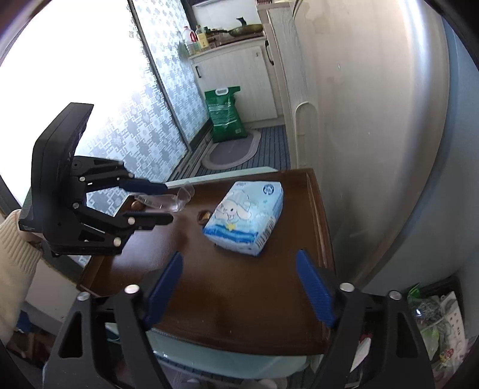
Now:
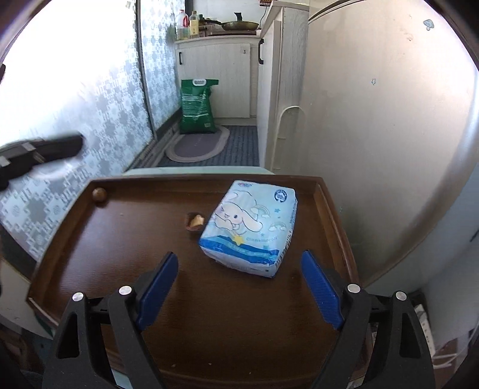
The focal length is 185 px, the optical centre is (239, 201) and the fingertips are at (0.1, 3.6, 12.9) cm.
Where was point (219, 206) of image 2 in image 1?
[220, 203]
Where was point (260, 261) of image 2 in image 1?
[244, 241]
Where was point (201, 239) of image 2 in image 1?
[204, 228]
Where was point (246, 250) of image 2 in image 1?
[235, 234]
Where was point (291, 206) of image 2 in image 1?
[277, 196]
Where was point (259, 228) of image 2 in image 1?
[248, 217]
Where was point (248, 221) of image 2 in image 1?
[241, 212]
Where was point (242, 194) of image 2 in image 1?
[237, 192]
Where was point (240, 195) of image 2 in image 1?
[236, 193]
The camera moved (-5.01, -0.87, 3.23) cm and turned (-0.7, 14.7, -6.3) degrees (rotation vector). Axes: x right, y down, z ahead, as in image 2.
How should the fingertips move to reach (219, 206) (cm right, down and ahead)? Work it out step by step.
Same point in image 1: (220, 203)
Lens distortion: small
Without the rotation = (220, 203) rotated by (0.7, -14.7, 6.3) degrees = (170, 196)
Shift in x = 170 - 219 = -49 px
Pixels from centre = 170 - 239 = -69 px
Depth = (focal length · move right - pixels from centre · move ahead) / shift = (185 · (-5.01) - (-69) · 3.23) / (-49) = (-926.85 - (-222.87)) / (-49) = -703.98 / (-49) = 14.4 cm
Right of the camera = (x - centre x) · depth / focal length = (219 - 239) · 14.4 / 185 = -1.6 cm
Down from the camera = (y - centre y) · depth / focal length = (206 - 201) · 14.4 / 185 = 0.4 cm
From the fingertips = (right, down, depth) - fingertips = (-1.6, 0.4, 14.4) - (0.1, 3.6, 12.9) = (-1.7, -3.2, 1.5) cm
Between the fingers? no
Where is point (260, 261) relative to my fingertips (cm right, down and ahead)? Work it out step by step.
Same point in image 1: (244, 241)
Lens distortion: small
Without the rotation = (244, 241) rotated by (0.7, -14.7, 6.3) degrees = (191, 237)
Shift in x = 191 - 260 = -69 px
Pixels from centre = 191 - 239 = -48 px
Depth = (focal length · move right - pixels from centre · move ahead) / shift = (185 · (-5.01) - (-48) · 3.23) / (-69) = (-926.85 - (-155.04)) / (-69) = -771.81 / (-69) = 11.2 cm
Right of the camera ≈ 1.3 cm
Down from the camera ≈ 3.8 cm
From the fingertips = (right, down, depth) - fingertips = (1.3, 3.8, 11.2) - (0.1, 3.6, 12.9) = (1.2, 0.2, -1.7) cm
Between the fingers? yes
